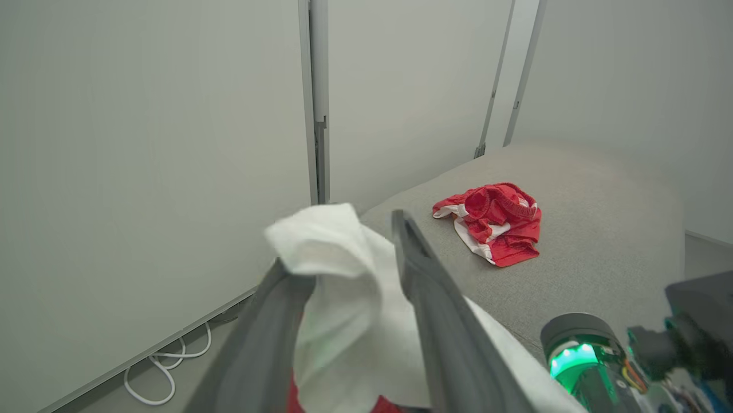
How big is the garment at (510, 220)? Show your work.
True size ≈ 13.8 cm
Opposite edges: (460, 237), (540, 210)
Apparent size = √((540 - 460)² + (237 - 210)²) = 84 px
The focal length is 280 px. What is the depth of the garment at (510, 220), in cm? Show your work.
Distance = focal length × true size / apparent size = 280 × 13.8 / 84 = 46.0 cm
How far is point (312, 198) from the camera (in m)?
0.807
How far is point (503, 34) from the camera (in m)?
1.236
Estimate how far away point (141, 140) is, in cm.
46.7
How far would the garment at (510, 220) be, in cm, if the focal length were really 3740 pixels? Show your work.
Distance = focal length × true size / apparent size = 3740 × 13.8 / 84 = 614.4 cm
